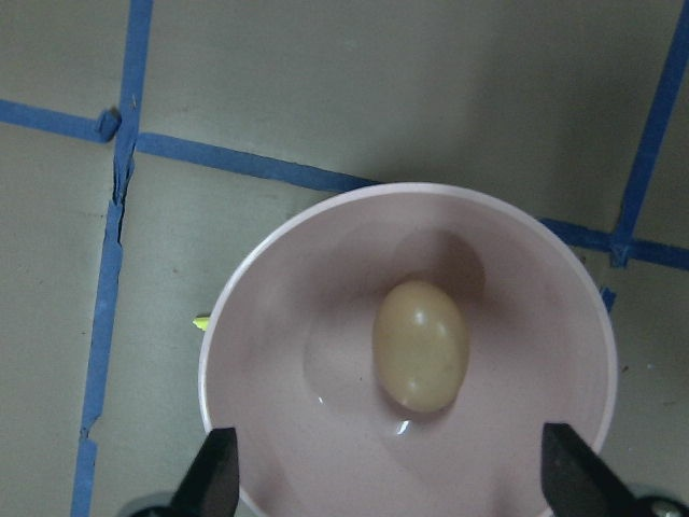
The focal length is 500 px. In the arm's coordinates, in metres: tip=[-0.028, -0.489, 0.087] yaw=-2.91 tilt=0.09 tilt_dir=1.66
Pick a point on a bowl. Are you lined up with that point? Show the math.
Bowl: pixel (328, 447)
Spot straight below the gripper: (377, 362)
Error right in the image ~ -0.022 m
Error up in the image ~ -0.044 m
Image right, in the arm's axes = (cos(yaw), sin(yaw)) = (cos(-2.91), sin(-2.91)) = (-0.973, -0.230)
Image up, in the arm's axes = (-sin(yaw), cos(yaw)) = (0.230, -0.973)
Move = error right * image right + error up * image up = -0.022 * (-0.973, -0.230) + (-0.044) * (0.230, -0.973) = (0.011, 0.048) m
Target = tip + move = (-0.028, -0.489) + (0.011, 0.048) = (-0.017, -0.441) m
Distance to move = sqrt(0.011**2 + 0.048**2) = 0.049 m
Lined up (within 0.02 m)? 0.049 >= 0.02, so no
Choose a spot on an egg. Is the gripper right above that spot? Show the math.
Egg: pixel (420, 327)
Spot straight below the gripper: (377, 362)
Error right in the image ~ 0.019 m
Error up in the image ~ 0.018 m
Image right, in the arm's axes = (cos(yaw), sin(yaw)) = (cos(-2.91), sin(-2.91)) = (-0.973, -0.230)
Image up, in the arm's axes = (-sin(yaw), cos(yaw)) = (0.230, -0.973)
Move = error right * image right + error up * image up = 0.019 * (-0.973, -0.230) + 0.018 * (0.230, -0.973) = (-0.014, -0.022) m
Target = tip + move = (-0.028, -0.489) + (-0.014, -0.022) = (-0.042, -0.511) m
Distance to move = sqrt((-0.014)**2 + (-0.022)**2) = 0.026 m
Lined up (within 0.02 m)? 0.026 >= 0.02, so no
